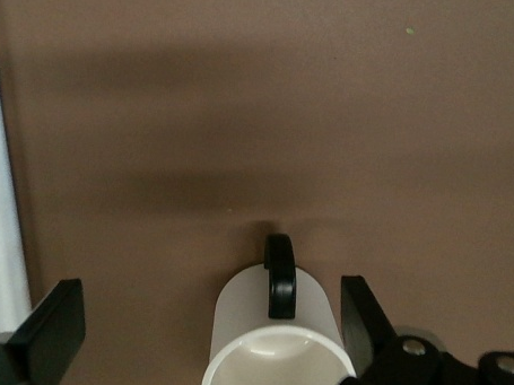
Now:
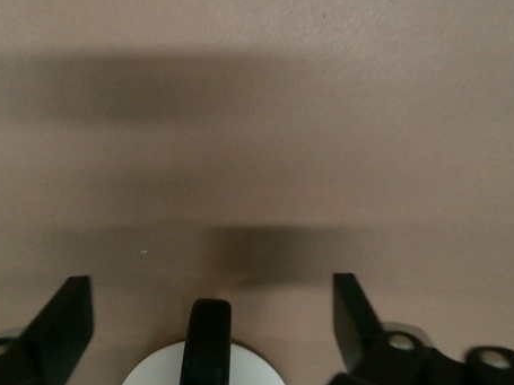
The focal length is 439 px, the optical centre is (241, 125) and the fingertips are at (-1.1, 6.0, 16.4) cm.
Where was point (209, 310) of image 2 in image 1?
[279, 237]
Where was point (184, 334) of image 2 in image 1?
[260, 259]
